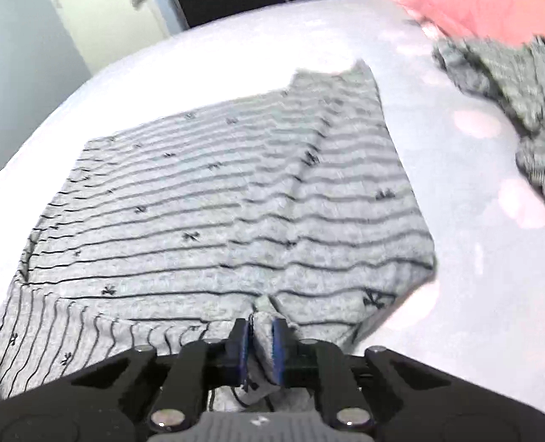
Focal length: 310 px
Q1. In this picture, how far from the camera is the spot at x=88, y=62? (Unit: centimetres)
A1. 223.3

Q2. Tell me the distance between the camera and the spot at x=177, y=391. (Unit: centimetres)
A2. 6.2

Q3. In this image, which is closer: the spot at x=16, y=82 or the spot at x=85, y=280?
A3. spot at x=85, y=280

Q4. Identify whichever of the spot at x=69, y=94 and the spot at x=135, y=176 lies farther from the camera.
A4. spot at x=69, y=94

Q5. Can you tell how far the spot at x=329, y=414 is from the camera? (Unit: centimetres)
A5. 5.5

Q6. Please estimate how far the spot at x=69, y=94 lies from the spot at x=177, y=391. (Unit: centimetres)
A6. 284.3

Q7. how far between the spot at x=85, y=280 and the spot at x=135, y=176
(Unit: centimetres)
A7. 18.3

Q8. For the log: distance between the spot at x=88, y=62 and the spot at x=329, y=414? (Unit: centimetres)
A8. 311.4

